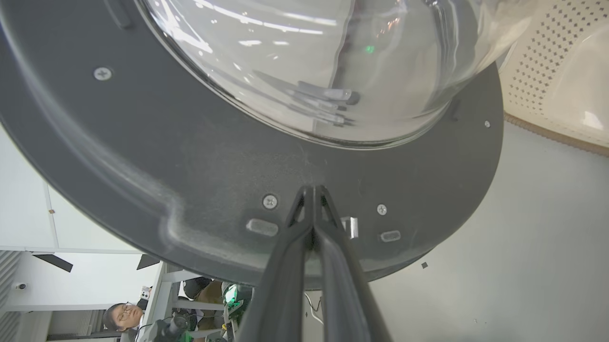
Tell me the distance between the point at (549, 159) and the point at (495, 306). Report lengths in cm. Just the number.

28.6

Tell me the distance between the point at (529, 145) and the point at (440, 262). Report lengths in cm. Just the number.

31.3

Tell me the distance between the point at (557, 204) and the point at (482, 256). Report lengths in cm. Just the number.

16.2

How far away does the point at (529, 145) sit from the point where this was shot, in cm? Just the number.

43.4

Which one is more in the foreground, the point at (500, 213) or the point at (549, 159)?

point at (549, 159)

